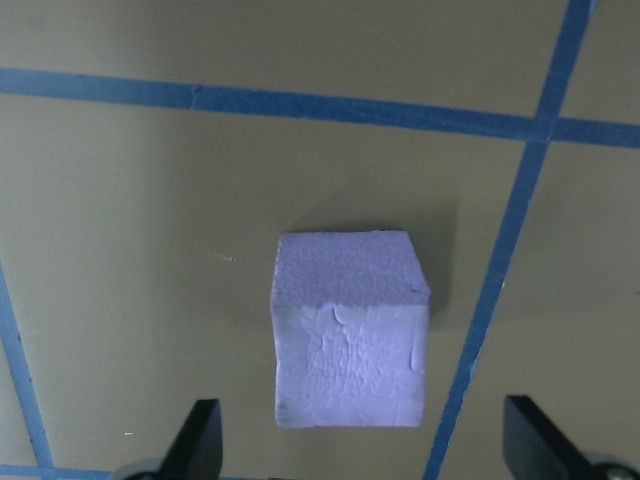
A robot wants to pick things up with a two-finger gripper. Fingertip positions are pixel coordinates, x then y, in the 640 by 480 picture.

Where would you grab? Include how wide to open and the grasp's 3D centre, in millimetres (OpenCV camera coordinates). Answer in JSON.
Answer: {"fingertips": [[254, 324], [438, 321]], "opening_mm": 78, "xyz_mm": [9, 36, 195]}

